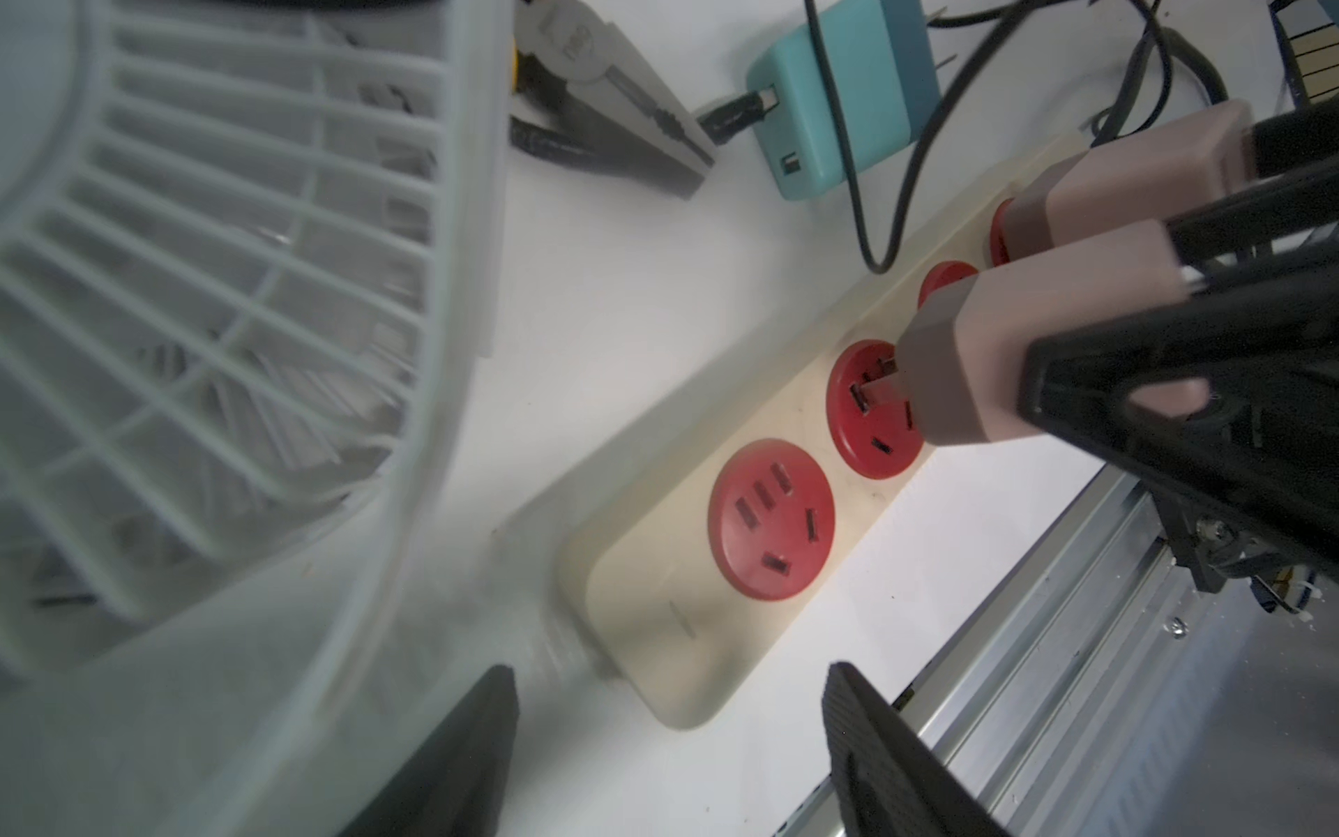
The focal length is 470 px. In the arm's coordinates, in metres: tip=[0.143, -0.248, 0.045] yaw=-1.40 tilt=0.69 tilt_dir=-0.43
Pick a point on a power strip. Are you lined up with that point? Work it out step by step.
Power strip: at (653, 601)
Spot straight below the gripper: (651, 663)
Error right in the image ≈ 0.000 m
Error up in the image ≈ 0.012 m
Image right, in the arm's axes = (cos(yaw), sin(yaw)) = (cos(-1.40), sin(-1.40)) = (0.170, -0.985)
Image up, in the arm's axes = (-sin(yaw), cos(yaw)) = (0.985, 0.170)
Move = error right * image right + error up * image up = 0.000 * (0.170, -0.985) + 0.012 * (0.985, 0.170) = (0.012, 0.002) m
New position = tip + move = (0.143, -0.248) + (0.012, 0.002) = (0.155, -0.246) m
Distance to move = sqrt(0.012^2 + 0.002^2) = 0.012 m
Lined up (within 0.02 m)? 0.012 < 0.02, so yes
